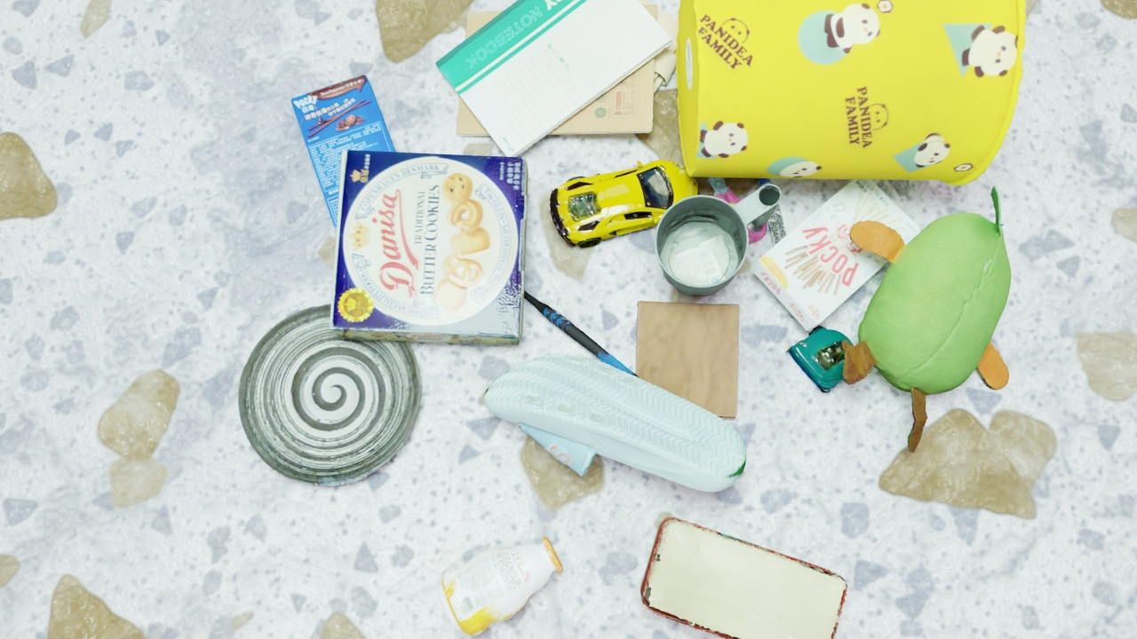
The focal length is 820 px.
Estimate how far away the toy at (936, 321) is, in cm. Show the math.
Edge pixels: (993, 189), (910, 451)
Real size ≈ 25.9 cm
Size in pixels = sqrt((993 - 910)^2 + (451 - 189)^2) = 275 px
Distance = focal length * real size / size in pixels = 820 * 25.9 / 275 = 77.2 cm
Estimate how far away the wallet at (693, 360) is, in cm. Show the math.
Edge pixels: (725, 304), (725, 418)
Real size ≈ 11.2 cm
Size in pixels = 418 - 304 = 114 px
Distance = focal length * real size / size in pixels = 820 * 11.2 / 114 = 80.6 cm
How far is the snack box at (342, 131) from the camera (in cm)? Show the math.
Edge pixels: (293, 97), (336, 224)
Real size ≈ 14.0 cm
Size in pixels = sqrt((336 - 293)^2 + (224 - 97)^2) = 134 px
Distance = focal length * real size / size in pixels = 820 * 14.0 / 134 = 85.7 cm
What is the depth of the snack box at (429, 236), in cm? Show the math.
Edge pixels: (337, 248), (523, 248)
Real size ≈ 18.1 cm
Size in pixels = 523 - 337 = 186 px
Distance = focal length * real size / size in pixels = 820 * 18.1 / 186 = 79.8 cm
